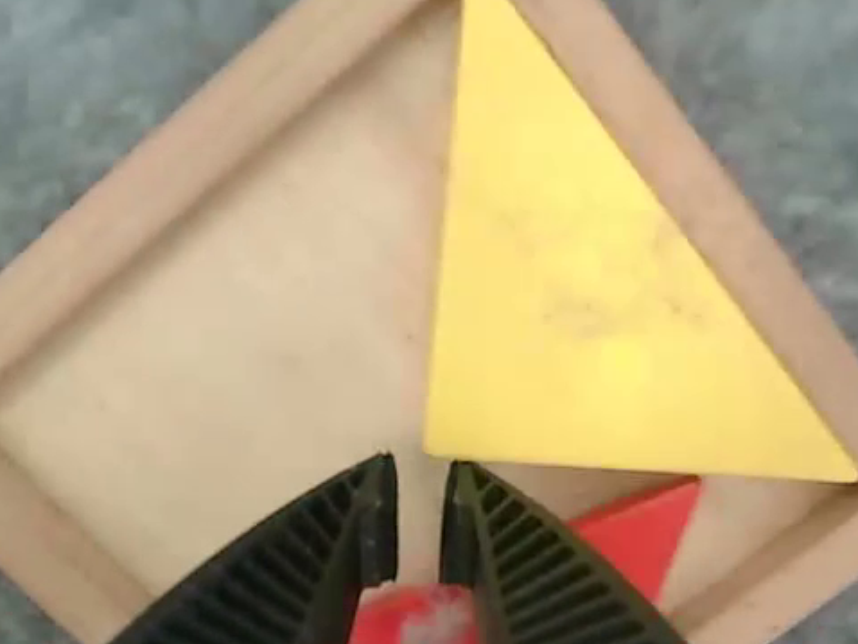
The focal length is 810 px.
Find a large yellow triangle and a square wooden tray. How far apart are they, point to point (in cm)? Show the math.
Large yellow triangle: at (571, 320), depth ≈ 12.0 cm
Square wooden tray: at (124, 210), depth ≈ 11.5 cm
Offset in the image plane ≈ 6.6 cm
Depth offset = 12.0 − 11.5 = 0.5 cm
Total distance = √(offset in the image plane² + depth offset²) = √(6.6² + 0.5²) = 6.6 cm
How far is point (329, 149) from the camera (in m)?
0.119
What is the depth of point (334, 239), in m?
0.123
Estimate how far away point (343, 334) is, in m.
0.126
